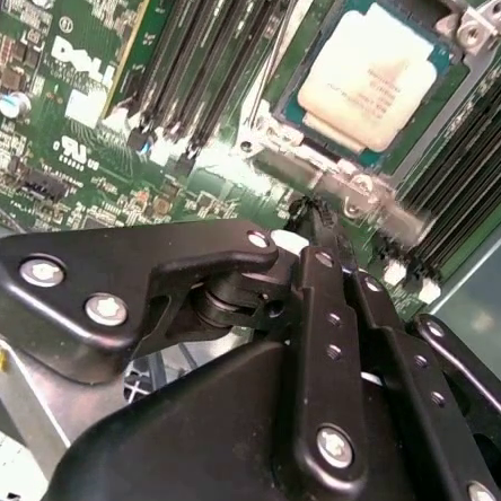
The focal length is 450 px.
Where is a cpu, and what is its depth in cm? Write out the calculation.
Position in the image: (376, 78)
Edge pixels: (321, 51), (413, 111)
Size in the image = √((413 - 321)² + (111 - 51)²) = 110 px
Physical size ≈ 4.3 cm
Distance from the camera = focal length × physical size / size in the image = 450 × 4.3 / 110 = 17.6 cm
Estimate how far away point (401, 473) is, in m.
0.076
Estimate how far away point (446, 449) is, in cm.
7.5
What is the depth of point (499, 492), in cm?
7.2
